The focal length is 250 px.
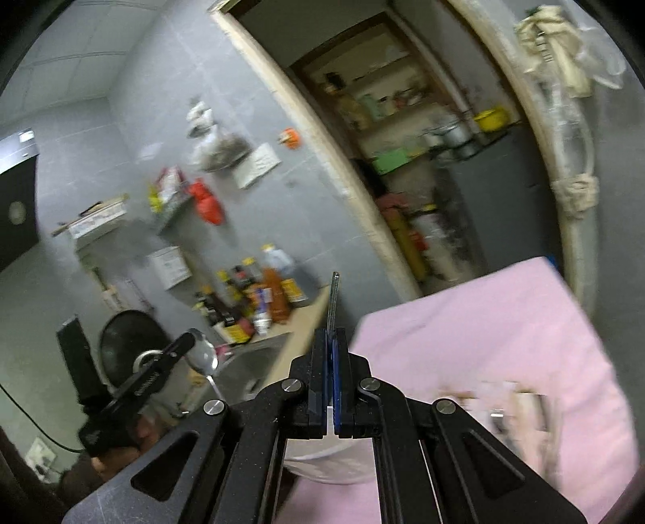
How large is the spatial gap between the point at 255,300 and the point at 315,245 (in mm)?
335

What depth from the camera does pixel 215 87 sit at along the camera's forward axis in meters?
0.636

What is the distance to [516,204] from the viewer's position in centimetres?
87.0

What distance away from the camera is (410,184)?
6.026 feet

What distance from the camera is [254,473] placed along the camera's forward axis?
0.043 meters

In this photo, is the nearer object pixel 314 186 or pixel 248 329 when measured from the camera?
pixel 314 186

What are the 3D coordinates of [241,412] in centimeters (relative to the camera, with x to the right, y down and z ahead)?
(-2.7, 4.6, 6.8)

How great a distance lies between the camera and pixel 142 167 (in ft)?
2.868

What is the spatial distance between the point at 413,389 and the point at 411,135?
6.269 ft

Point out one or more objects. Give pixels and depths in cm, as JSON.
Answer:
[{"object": "spoon", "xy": [203, 355], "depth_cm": 22.3}, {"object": "pink cloth", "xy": [463, 335], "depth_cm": 37.5}]

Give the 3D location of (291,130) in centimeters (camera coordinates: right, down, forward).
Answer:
(-10.1, -43.3, 66.9)

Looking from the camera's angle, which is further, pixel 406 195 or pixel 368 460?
pixel 406 195

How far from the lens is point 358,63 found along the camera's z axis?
146.2 cm

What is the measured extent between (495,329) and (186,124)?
44.49 inches

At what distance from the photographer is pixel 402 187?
187.0cm

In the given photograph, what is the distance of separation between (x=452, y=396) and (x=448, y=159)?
116.2 cm

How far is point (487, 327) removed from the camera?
35.2cm

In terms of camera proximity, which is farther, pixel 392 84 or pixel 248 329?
pixel 392 84
